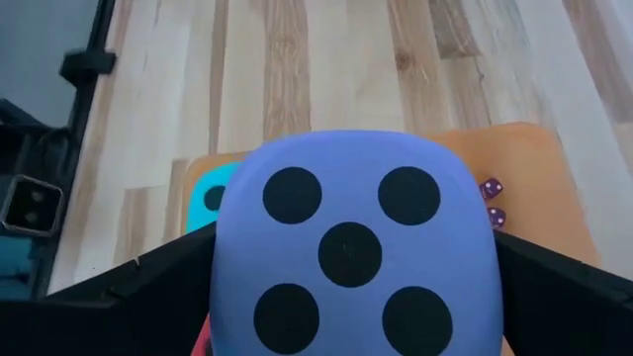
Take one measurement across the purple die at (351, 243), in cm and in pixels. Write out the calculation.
Real size ≈ 7.3 cm
Opposite edges: (216, 243), (494, 243)
Size in the image = 494 − 216 = 278 px
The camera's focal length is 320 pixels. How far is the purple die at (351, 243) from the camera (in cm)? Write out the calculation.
Depth = focal length × real size ÷ size in the image = 320 × 7.3 ÷ 278 = 8.4 cm
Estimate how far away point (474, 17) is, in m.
0.330
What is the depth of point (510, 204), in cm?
25.8
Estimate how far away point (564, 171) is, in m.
0.255
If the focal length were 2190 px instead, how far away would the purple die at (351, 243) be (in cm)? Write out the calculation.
Depth = focal length × real size ÷ size in the image = 2190 × 7.3 ÷ 278 = 57.5 cm
